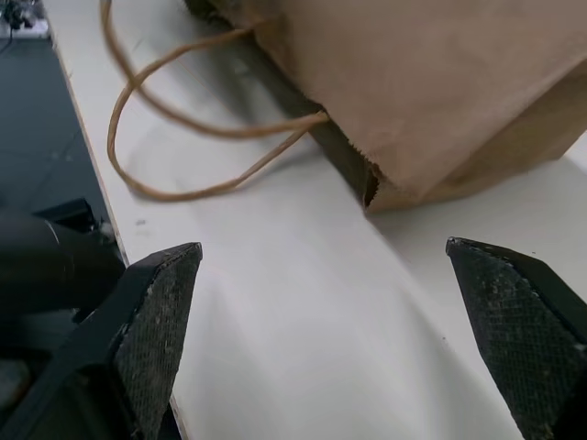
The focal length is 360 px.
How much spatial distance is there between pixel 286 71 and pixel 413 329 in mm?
137

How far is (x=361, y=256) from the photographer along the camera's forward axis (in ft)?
0.51

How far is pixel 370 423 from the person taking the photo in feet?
0.40

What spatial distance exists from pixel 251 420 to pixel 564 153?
19.8cm

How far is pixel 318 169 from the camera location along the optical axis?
17.9 cm

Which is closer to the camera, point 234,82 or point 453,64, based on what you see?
point 453,64

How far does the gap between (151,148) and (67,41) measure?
111mm

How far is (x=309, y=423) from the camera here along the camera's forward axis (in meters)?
0.12

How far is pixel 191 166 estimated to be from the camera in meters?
0.17

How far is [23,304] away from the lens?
13.01 inches

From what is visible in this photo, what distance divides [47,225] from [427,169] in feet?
1.24

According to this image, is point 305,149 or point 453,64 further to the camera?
point 305,149

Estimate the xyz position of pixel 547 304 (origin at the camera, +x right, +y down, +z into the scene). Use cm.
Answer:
(4.7, 1.5, 6.5)

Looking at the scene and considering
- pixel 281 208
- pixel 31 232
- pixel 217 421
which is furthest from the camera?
pixel 31 232

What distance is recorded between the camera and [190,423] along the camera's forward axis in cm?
11.7

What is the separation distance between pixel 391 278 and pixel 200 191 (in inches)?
3.62

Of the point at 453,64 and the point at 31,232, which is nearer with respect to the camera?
the point at 453,64

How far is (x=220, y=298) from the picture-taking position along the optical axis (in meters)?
0.14

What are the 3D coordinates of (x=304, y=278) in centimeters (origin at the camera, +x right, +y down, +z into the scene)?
(0.6, 2.3, 14.8)

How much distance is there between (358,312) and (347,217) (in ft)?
0.14

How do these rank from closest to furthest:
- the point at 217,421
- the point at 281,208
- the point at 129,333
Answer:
the point at 129,333, the point at 217,421, the point at 281,208

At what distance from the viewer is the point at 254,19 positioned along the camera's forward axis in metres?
0.19

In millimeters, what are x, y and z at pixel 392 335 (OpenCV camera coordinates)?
(39, 44, 138)
